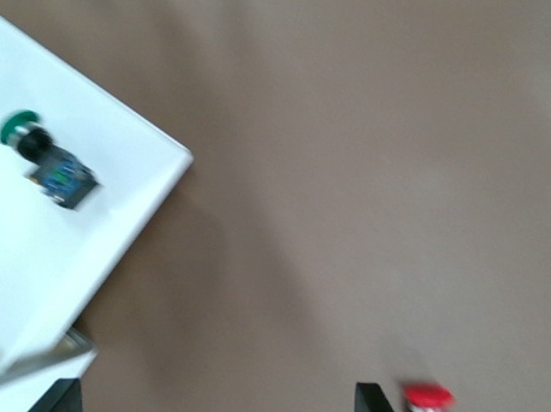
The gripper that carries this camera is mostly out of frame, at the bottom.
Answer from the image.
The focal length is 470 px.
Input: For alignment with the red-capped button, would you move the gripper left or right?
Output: Right
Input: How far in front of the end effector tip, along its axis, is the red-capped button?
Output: About 206 millimetres
